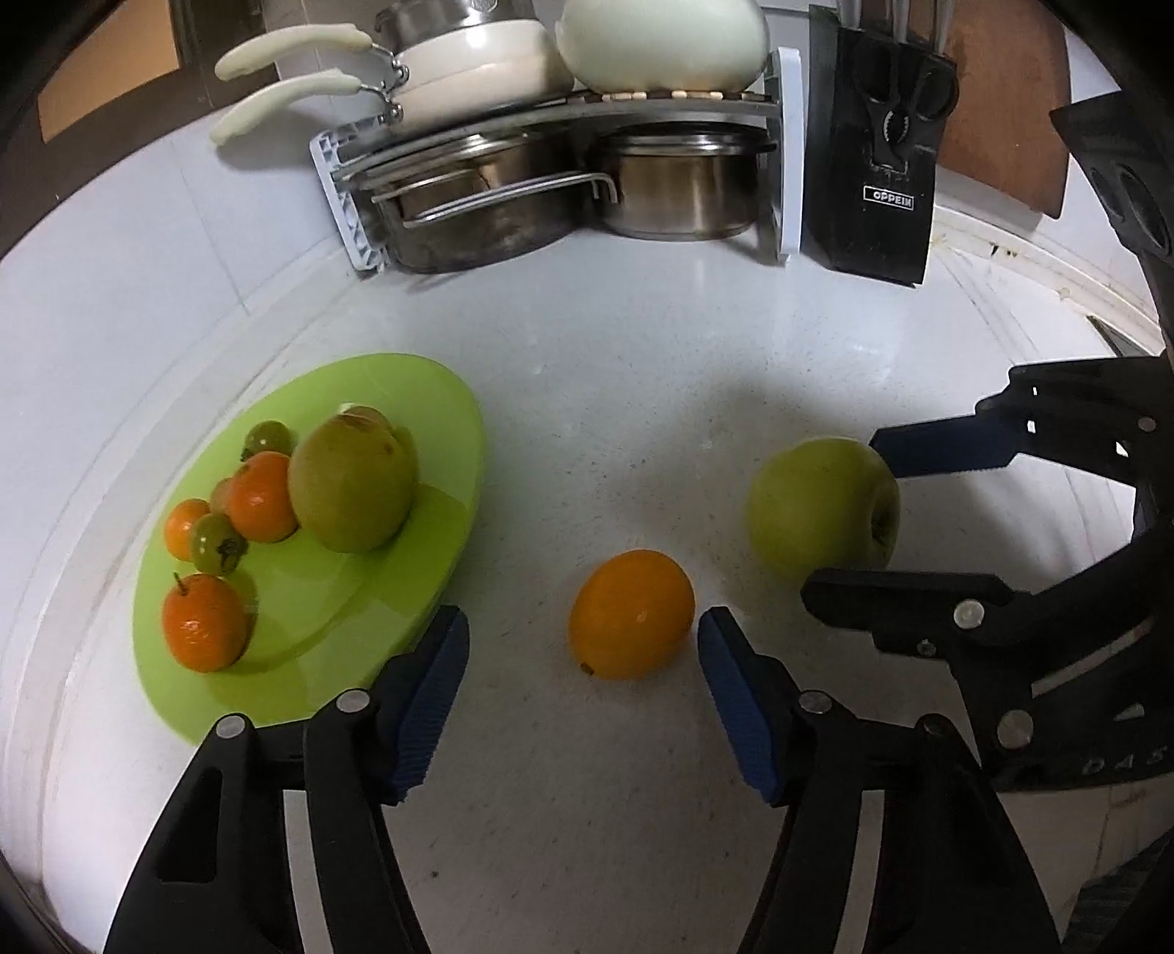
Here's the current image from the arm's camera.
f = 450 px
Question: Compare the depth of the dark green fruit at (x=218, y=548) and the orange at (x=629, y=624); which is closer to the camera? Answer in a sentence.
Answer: Pretty sure it's the orange.

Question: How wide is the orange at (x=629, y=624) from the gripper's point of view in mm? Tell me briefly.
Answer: About 33 mm.

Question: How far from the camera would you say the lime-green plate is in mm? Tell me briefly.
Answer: 148 mm.

